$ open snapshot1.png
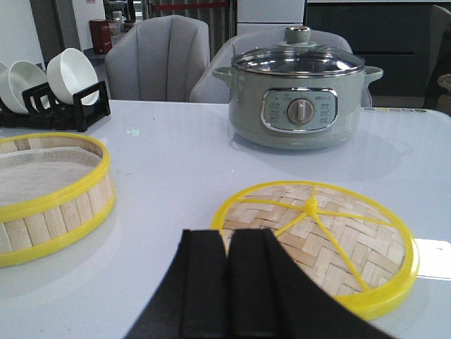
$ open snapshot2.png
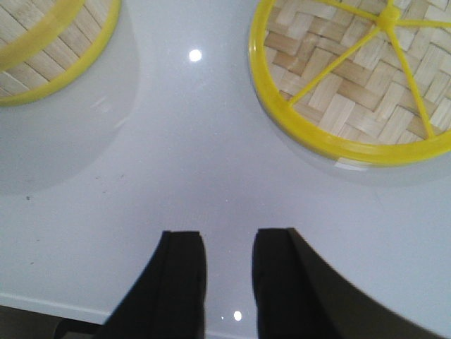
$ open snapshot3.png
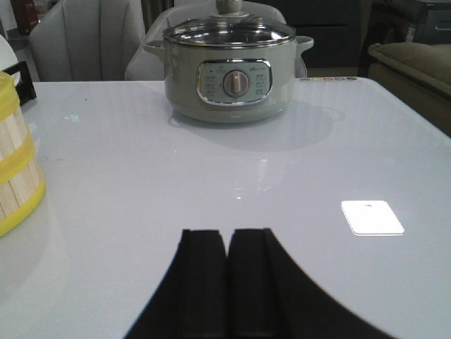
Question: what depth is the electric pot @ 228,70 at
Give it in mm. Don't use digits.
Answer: Five hundred thirty-seven millimetres

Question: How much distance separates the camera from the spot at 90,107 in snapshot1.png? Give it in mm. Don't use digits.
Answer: Seven hundred forty-eight millimetres

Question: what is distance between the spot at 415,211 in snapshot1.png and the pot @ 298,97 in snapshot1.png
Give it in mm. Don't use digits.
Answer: Two hundred twenty-seven millimetres

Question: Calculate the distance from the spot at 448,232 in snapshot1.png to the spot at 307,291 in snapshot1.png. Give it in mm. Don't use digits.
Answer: Four hundred fifteen millimetres

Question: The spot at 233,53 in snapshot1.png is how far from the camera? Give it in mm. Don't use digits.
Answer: One thousand thirty-four millimetres

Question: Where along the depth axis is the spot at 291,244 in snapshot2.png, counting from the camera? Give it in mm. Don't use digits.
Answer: One hundred four millimetres

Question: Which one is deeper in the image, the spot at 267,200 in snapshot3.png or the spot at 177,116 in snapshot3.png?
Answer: The spot at 177,116 in snapshot3.png

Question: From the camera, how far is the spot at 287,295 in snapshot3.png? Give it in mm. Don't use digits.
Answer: Eighty-two millimetres

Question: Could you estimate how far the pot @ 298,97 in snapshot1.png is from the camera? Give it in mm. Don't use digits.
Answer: Five hundred forty-three millimetres

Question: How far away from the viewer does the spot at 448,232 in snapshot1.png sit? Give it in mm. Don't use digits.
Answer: Four hundred eleven millimetres

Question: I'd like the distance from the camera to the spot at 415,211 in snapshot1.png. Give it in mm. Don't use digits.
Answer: Four hundred fifty-three millimetres

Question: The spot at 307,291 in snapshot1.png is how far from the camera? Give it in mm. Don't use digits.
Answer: Eighty millimetres

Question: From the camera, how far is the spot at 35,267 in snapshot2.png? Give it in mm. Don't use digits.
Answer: Two hundred ninety-nine millimetres

